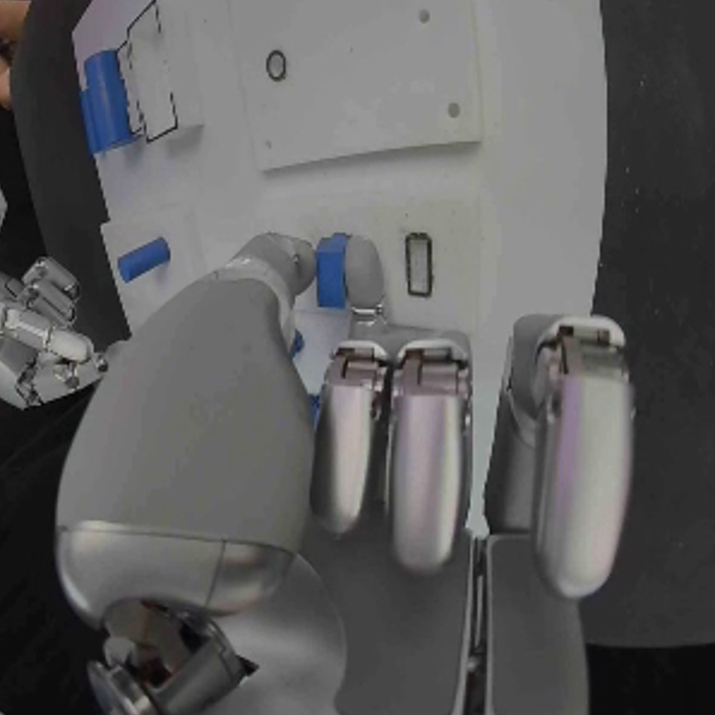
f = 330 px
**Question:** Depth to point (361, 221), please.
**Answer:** It's about 146 millimeters away.

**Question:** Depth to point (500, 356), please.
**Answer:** It's about 151 millimeters away.

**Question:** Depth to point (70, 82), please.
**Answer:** It's about 211 millimeters away.

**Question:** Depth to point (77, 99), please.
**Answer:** It's about 216 millimeters away.

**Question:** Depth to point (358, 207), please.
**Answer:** It's about 144 millimeters away.

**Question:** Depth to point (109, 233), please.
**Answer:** It's about 243 millimeters away.

